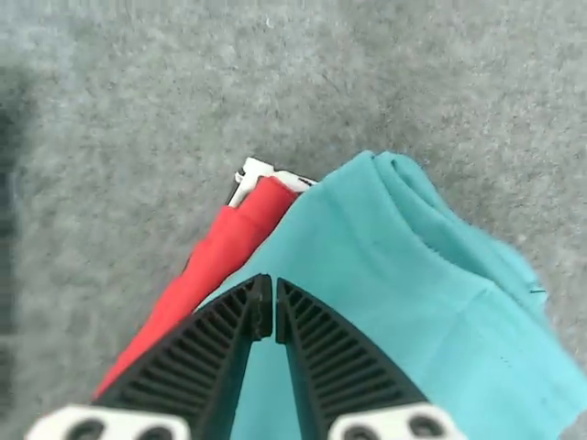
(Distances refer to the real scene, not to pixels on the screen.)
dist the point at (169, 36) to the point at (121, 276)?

0.119 m or so.

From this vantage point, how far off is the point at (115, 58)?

The camera is 0.197 m from the point at (115, 58).

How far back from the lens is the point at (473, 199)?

About 0.250 m from the camera.

